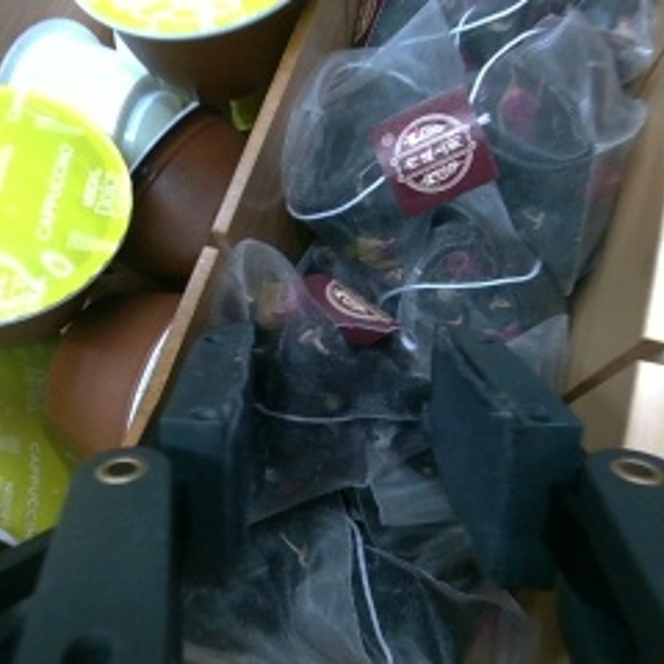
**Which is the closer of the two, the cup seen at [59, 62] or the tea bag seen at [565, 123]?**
the tea bag

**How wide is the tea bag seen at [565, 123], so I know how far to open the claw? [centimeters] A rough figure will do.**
3 cm

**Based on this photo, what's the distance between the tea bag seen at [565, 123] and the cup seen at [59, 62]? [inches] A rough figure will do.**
4 in

